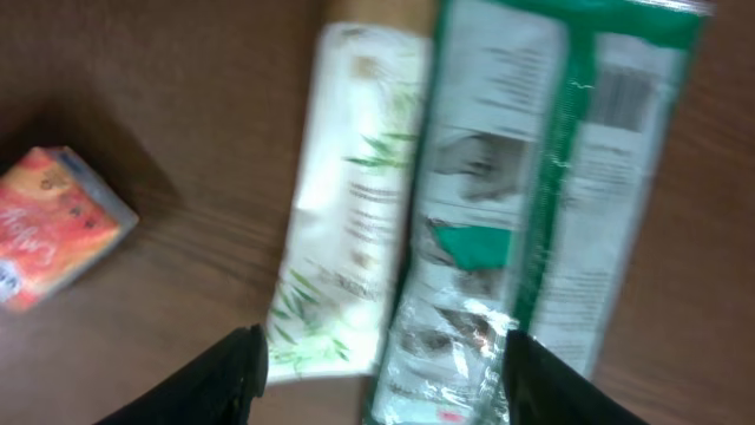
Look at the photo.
If you covered the half of the photo that doesn't show the orange snack packet at pixel column 66, row 218, which half would stay visible, right or left?
=> Left
A hand sweeping in sideways from the left side of the frame would come level with which one first, the orange snack packet at pixel column 66, row 218 or the green packet at pixel column 559, row 72?
=> The orange snack packet
